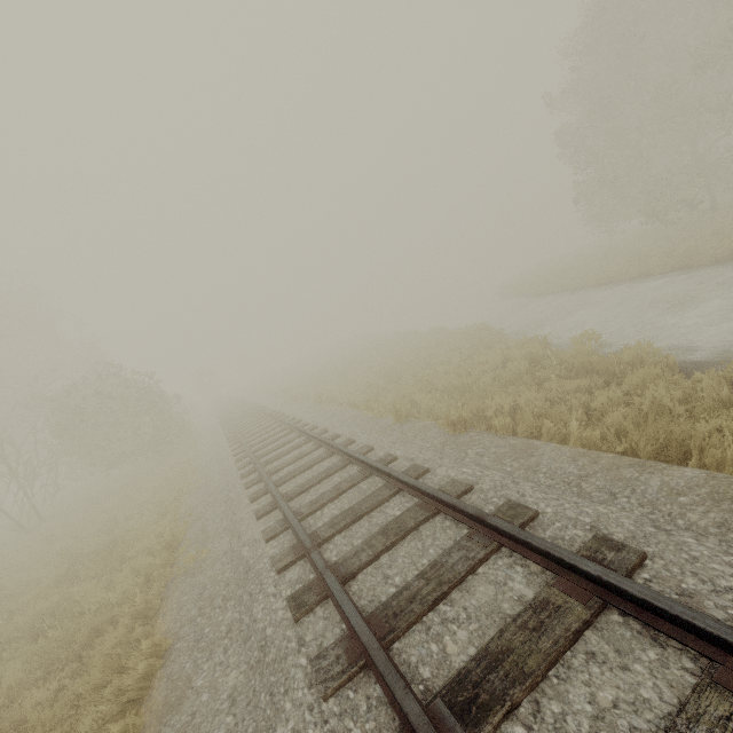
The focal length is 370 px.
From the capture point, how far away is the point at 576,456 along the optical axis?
4676mm

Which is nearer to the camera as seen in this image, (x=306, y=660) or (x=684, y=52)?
(x=306, y=660)

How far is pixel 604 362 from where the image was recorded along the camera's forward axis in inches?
271

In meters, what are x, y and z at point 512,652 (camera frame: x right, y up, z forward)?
(0.99, -1.94, 2.49)

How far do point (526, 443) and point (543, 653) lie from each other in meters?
3.43

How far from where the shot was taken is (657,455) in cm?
444

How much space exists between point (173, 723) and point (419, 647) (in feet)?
8.07

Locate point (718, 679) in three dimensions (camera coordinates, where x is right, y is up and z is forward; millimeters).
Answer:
(1850, -1645, 1925)

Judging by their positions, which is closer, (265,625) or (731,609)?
(731,609)

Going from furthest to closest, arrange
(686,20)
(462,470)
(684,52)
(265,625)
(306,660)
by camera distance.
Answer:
(684,52), (686,20), (462,470), (265,625), (306,660)

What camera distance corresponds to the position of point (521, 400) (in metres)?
7.13

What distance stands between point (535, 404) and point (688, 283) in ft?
30.9

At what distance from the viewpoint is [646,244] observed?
67.9 feet

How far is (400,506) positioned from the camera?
4.94m

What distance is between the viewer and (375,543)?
4.29m

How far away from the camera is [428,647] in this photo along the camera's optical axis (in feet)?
9.30

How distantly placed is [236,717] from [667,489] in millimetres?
4418

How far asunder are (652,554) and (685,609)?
29.1 inches

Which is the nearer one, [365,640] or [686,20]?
[365,640]

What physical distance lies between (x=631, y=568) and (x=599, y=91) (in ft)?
85.5

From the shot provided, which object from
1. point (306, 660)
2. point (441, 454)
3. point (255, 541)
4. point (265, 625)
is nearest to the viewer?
point (306, 660)

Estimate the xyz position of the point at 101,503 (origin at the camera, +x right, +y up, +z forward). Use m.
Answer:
(-11.32, -5.84, 15.64)

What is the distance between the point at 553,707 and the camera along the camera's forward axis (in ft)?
7.08
